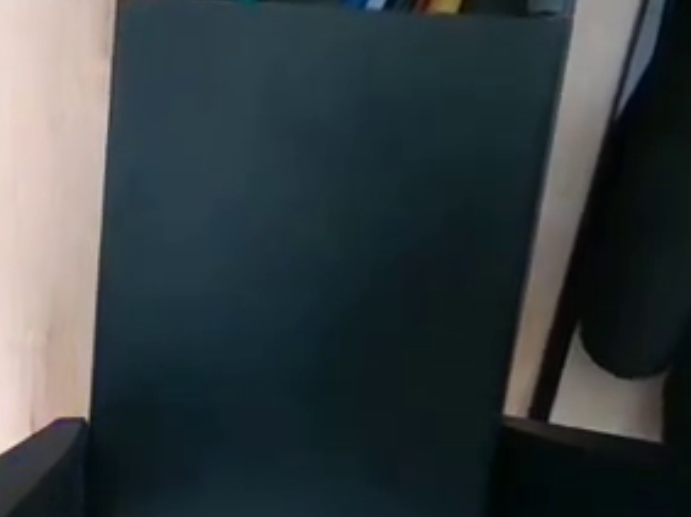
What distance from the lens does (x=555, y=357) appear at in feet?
0.47

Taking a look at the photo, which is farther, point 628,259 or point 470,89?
point 628,259

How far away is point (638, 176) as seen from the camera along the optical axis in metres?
0.13

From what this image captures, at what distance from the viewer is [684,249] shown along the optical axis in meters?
0.13

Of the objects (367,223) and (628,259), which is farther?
(628,259)

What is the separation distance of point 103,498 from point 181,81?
0.172ft

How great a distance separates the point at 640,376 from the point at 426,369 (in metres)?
0.06

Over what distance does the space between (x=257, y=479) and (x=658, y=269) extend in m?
0.07

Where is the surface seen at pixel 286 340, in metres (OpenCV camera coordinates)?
(-0.007, 0.010, 0.093)

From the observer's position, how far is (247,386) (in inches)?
3.70

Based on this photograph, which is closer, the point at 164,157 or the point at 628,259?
the point at 164,157

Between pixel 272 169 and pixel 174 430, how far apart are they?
0.03 meters

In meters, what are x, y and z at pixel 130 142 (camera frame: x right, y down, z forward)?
(-0.025, -0.014, 0.091)

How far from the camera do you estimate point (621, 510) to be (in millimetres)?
78

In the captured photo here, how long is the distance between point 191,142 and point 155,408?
33 millimetres

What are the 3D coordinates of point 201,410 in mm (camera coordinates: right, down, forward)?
(-18, 19, 94)

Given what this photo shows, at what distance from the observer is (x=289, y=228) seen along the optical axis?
0.09 meters

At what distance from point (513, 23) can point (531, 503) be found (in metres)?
0.05

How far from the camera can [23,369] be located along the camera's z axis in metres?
0.14

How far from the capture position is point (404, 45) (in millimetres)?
89

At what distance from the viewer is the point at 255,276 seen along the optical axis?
93 mm
